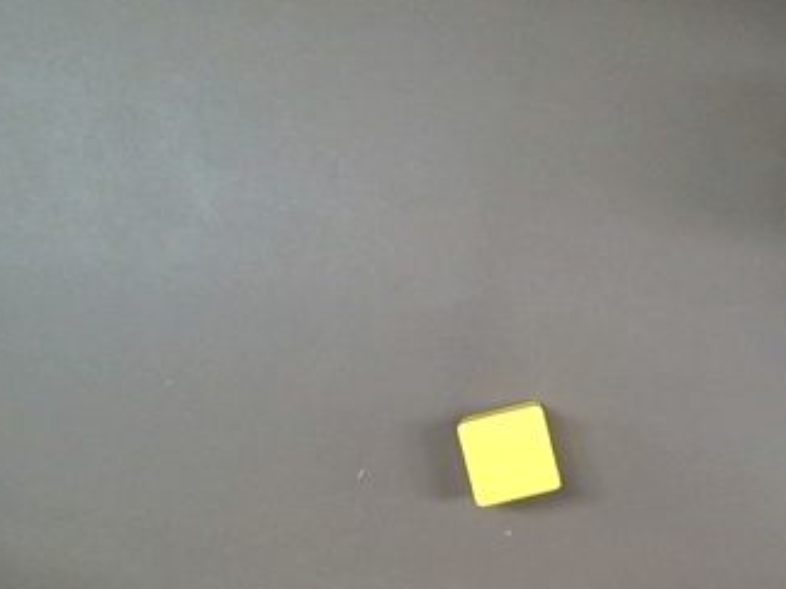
### Before the grasp: does the block fit within a 4 cm grip aperture?
no

### what depth is the block at
(Unit: centimetres)
53.9 cm

